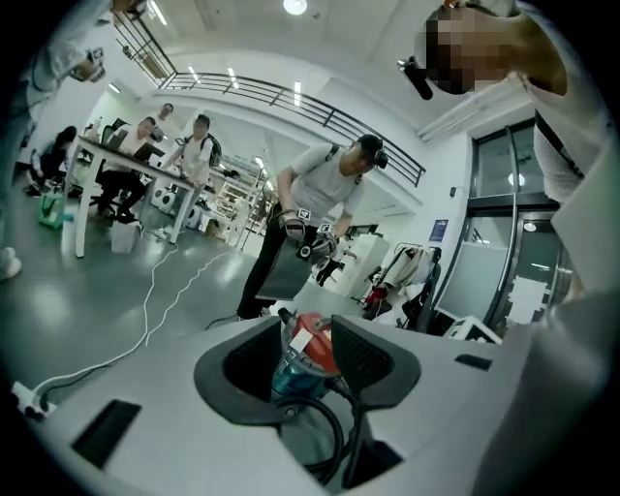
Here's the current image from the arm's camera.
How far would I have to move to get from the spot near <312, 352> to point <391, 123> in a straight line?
around 4.96 meters
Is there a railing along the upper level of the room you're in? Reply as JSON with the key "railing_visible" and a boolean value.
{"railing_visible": true}
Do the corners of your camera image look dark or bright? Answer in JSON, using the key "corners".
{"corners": "dark"}
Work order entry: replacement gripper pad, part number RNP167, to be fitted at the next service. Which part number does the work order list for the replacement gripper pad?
The work order lists part number RNP167.
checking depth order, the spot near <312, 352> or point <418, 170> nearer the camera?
the spot near <312, 352>
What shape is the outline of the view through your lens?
Round, like a circle
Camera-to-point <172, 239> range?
around 1.38 meters
